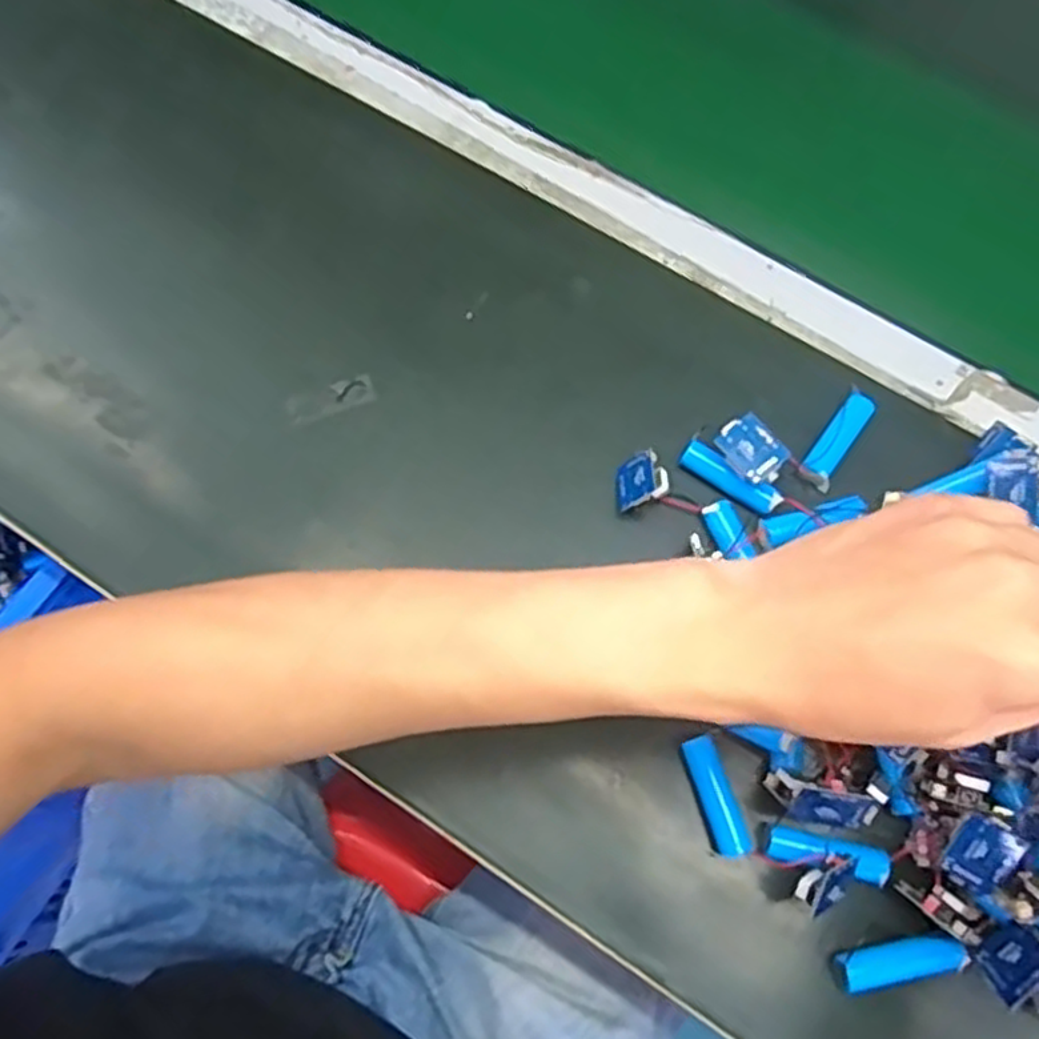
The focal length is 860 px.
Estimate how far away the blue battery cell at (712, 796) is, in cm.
37.7
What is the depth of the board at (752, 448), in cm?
40.7
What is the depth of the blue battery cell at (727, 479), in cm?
41.7
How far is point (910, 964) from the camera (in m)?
0.346
